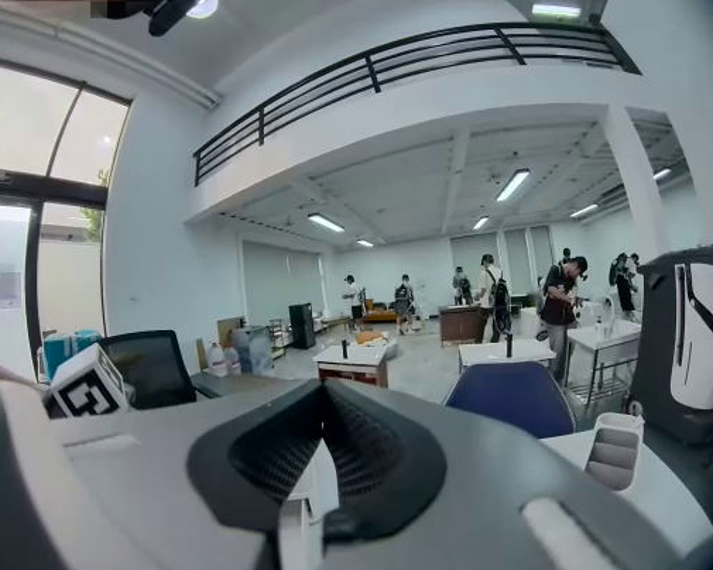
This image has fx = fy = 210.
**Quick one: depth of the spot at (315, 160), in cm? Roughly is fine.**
Approximately 181cm.

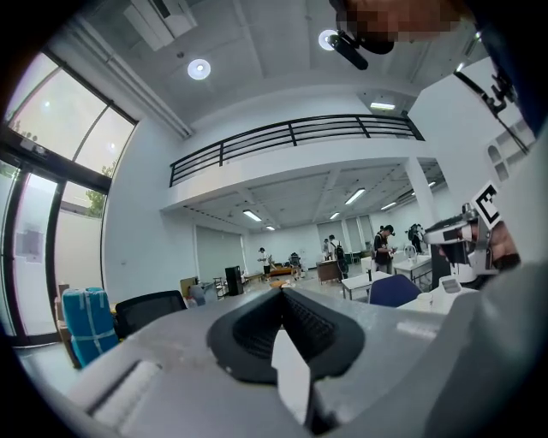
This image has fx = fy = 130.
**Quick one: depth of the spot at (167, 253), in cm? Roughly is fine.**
Approximately 230cm.

